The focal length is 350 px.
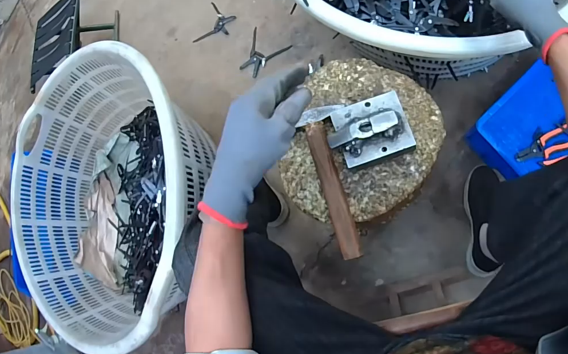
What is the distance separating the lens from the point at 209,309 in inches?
12.84

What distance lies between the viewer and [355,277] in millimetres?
786

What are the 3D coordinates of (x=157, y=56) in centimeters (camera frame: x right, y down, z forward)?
(-43.6, -37.7, 106.9)

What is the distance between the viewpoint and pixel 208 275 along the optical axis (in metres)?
0.324

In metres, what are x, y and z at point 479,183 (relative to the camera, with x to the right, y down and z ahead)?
(0.413, 0.019, 0.673)

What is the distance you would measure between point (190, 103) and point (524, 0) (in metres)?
0.879

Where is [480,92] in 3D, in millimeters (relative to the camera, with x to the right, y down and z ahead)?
(455, -199, 717)

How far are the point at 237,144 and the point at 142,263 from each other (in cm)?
51.9

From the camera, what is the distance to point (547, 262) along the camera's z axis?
0.317 m

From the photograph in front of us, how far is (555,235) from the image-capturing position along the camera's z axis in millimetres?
310

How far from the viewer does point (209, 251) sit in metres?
0.319

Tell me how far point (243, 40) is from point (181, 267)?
742mm

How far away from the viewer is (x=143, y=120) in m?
0.910

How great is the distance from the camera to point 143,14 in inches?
45.18

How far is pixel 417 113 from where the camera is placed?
45.9cm
